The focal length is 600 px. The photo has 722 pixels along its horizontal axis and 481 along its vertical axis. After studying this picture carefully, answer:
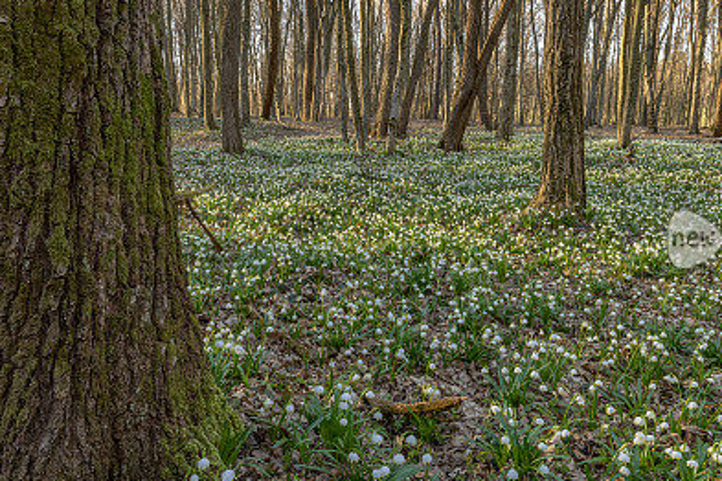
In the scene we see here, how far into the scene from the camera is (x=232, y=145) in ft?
54.9

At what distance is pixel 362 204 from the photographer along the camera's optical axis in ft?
33.2

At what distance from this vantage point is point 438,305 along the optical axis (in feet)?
19.7

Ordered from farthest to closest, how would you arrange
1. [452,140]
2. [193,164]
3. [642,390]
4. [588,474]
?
[452,140]
[193,164]
[642,390]
[588,474]

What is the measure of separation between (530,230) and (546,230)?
0.22 metres

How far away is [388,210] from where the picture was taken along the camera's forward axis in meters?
9.82

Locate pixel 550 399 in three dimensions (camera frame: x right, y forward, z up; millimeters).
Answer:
(1359, 4367, -1150)

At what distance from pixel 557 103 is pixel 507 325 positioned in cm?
431

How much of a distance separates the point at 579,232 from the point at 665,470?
18.0 ft

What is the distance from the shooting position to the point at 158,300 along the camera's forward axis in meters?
2.69

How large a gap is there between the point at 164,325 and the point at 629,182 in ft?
37.9

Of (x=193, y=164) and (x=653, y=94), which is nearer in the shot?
(x=193, y=164)

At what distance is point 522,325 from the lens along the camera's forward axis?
5523 mm

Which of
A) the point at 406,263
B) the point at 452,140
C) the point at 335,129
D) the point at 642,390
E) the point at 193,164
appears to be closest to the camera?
the point at 642,390

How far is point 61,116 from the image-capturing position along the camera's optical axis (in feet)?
7.49

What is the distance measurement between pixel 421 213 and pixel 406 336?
4.78 meters

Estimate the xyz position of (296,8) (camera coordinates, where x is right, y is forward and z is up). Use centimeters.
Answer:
(-367, 3316, 1301)

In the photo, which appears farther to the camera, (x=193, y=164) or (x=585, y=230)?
(x=193, y=164)

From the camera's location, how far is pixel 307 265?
6.99 metres

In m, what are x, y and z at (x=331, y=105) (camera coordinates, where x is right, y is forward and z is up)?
(-2.38, 46.04, 10.47)

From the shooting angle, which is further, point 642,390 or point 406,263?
point 406,263

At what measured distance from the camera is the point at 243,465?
3.07 m

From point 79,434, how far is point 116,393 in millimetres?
209
